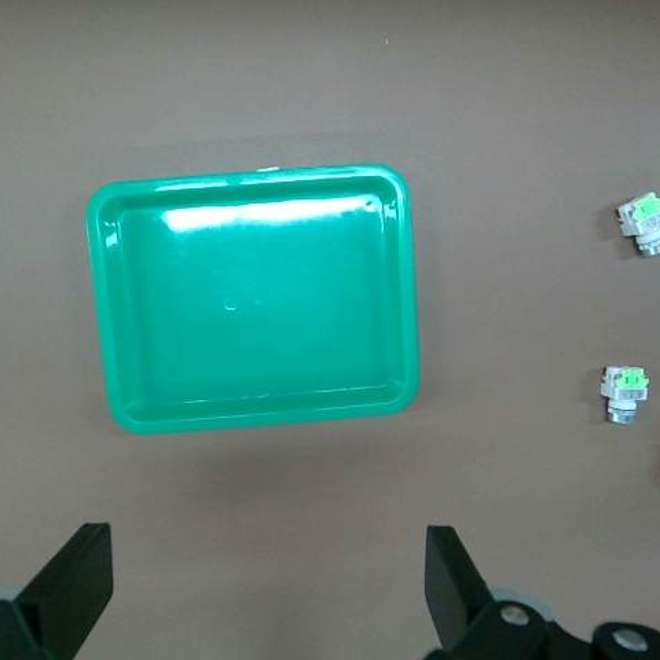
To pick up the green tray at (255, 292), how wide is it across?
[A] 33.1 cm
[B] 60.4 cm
A

